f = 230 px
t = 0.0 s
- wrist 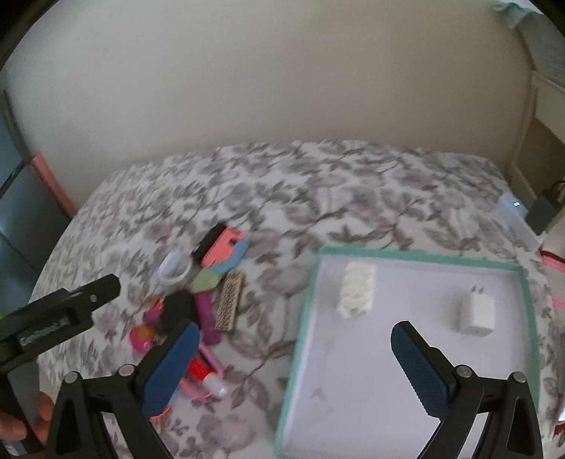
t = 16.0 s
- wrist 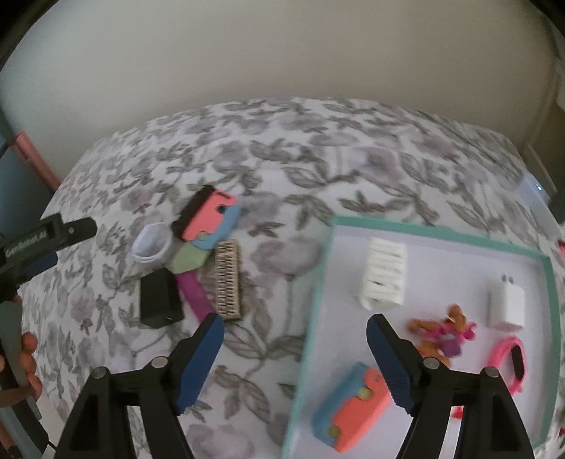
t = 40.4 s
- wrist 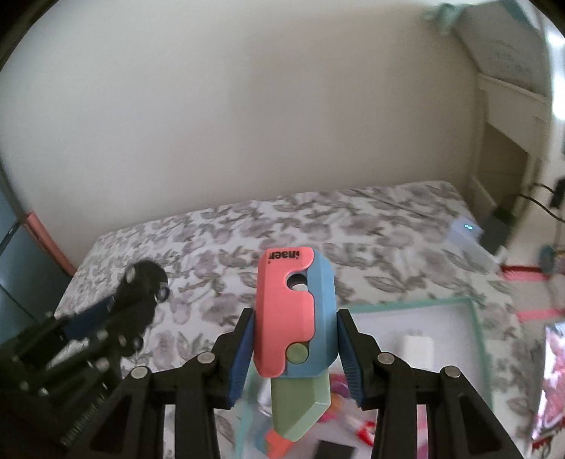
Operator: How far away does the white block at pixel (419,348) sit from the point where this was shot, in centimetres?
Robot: Depth: 20.7 cm.
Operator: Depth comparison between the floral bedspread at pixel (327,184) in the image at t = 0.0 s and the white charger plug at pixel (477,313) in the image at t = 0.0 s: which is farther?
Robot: The more distant is the floral bedspread.
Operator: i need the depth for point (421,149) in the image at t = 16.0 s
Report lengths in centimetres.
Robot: Maybe 29.1 cm.
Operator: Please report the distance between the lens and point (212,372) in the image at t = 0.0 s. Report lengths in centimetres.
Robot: Roughly 20.0 cm from the viewpoint.
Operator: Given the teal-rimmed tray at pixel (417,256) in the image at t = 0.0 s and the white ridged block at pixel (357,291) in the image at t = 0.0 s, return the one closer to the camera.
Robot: Pretty sure it's the white ridged block.
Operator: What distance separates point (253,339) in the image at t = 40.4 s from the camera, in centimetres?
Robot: Point (253,339) in the image at t = 40.4 s sits about 10.3 cm away.
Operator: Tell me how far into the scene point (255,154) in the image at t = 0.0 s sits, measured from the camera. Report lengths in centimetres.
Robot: That's 50.8 cm.
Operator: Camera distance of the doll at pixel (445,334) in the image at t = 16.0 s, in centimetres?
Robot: The depth is 12.9 cm.
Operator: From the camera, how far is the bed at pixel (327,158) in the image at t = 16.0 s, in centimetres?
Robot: 29.4 cm from the camera.
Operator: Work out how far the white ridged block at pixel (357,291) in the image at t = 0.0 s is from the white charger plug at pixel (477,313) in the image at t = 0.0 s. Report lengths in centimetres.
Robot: Approximately 14.5 cm.
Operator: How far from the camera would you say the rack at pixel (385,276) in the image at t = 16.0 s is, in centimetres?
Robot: About 15.1 cm.
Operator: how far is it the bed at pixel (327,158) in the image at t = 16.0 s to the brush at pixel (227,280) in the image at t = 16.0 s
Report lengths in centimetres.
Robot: Close to 19.9 cm.
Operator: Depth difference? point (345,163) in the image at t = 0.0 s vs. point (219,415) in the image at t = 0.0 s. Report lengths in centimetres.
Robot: Point (345,163) in the image at t = 0.0 s is 23.9 cm farther back.
